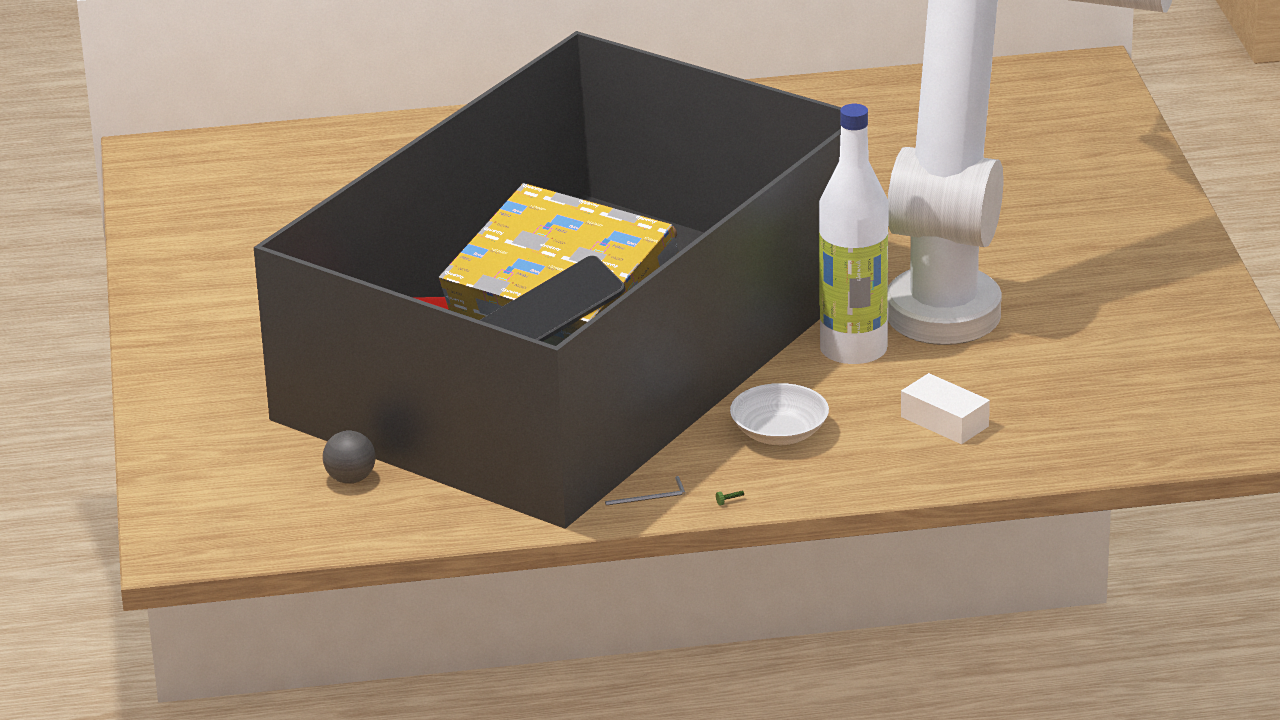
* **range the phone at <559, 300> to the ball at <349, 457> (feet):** 0.9
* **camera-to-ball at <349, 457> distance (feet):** 13.3
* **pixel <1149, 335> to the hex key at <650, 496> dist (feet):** 2.1
